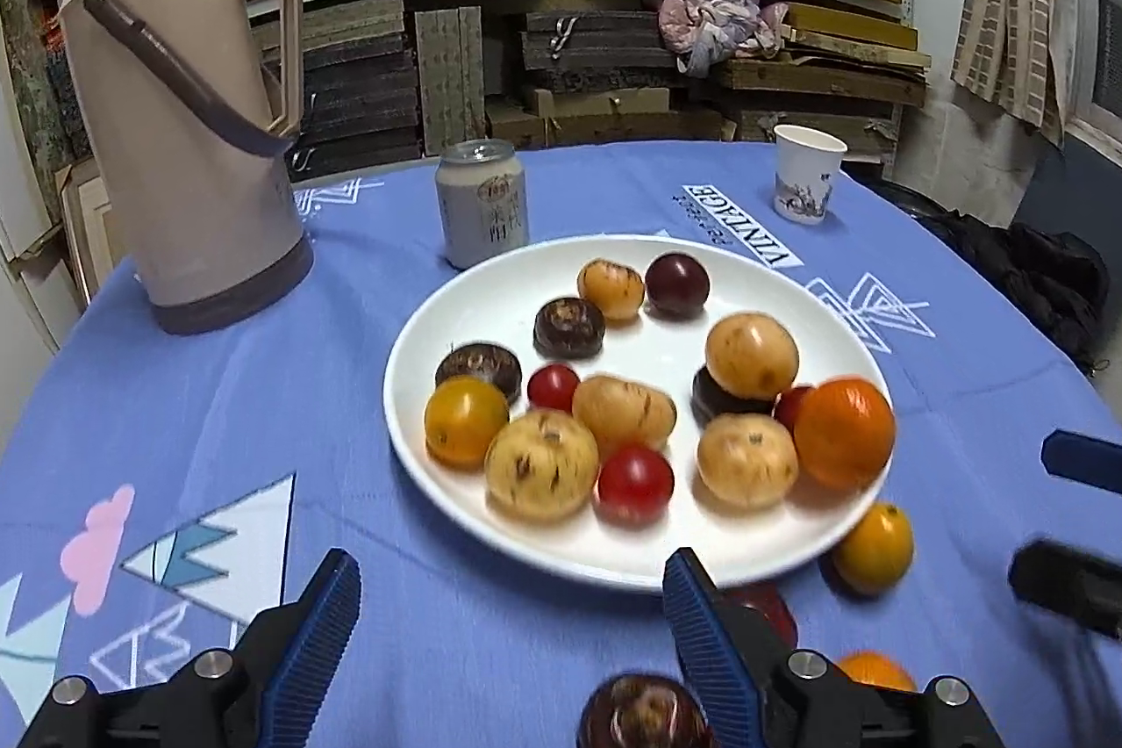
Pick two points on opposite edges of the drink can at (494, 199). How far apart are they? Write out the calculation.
Real size ≈ 6.2 cm
Edge pixels: (439, 207), (525, 196)
Size in the image = sqrt((525 - 439)^2 + (207 - 196)^2) = 87 px
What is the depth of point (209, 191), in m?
0.322
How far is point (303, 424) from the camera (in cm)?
29.4
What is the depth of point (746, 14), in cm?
98.7
